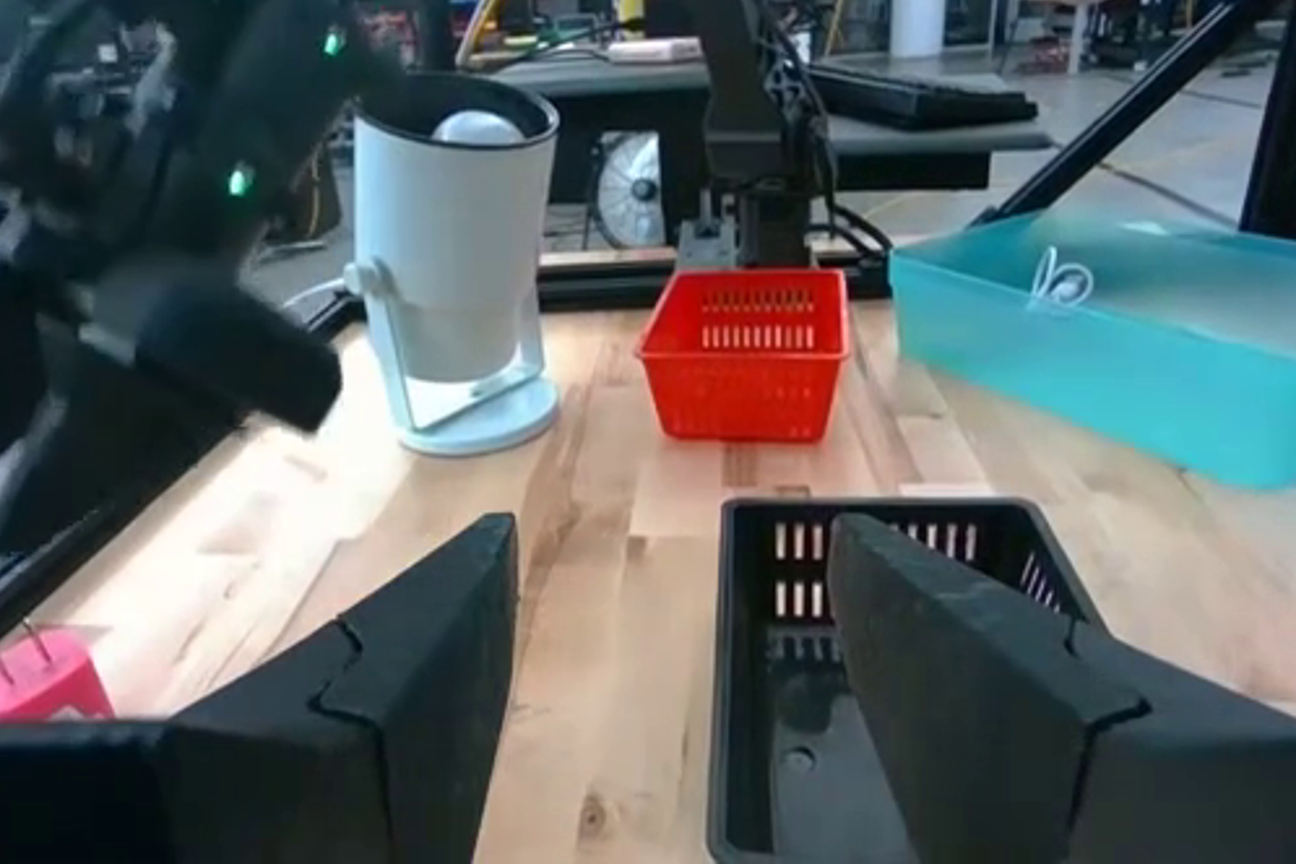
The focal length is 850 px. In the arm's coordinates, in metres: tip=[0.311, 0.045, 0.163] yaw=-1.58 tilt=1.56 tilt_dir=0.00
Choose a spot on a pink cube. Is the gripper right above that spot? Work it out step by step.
Pink cube: at (29, 677)
Where the gripper would land: below the image
Offset right in the image ≈ -0.218 m
Offset up in the image ≈ 0.139 m
Image right, in the arm's axes = (cos(yaw), sin(yaw)) = (cos(-1.58), sin(-1.58)) = (-0.009, -1.000)
Image up, in the arm's axes = (-sin(yaw), cos(yaw)) = (1.000, -0.009)
Move = offset right × image right + offset up × image up = -0.218 × (-0.009, -1.000) + 0.139 × (1.000, -0.009) = (0.141, 0.217) m
Goal = tip + move = (0.311, 0.045) + (0.141, 0.217) = (0.452, 0.262) m
Length of the move = √(0.141² + 0.217²) = 0.259 m
Lined up (within 0.02 m)? 0.259 ≥ 0.02, so no
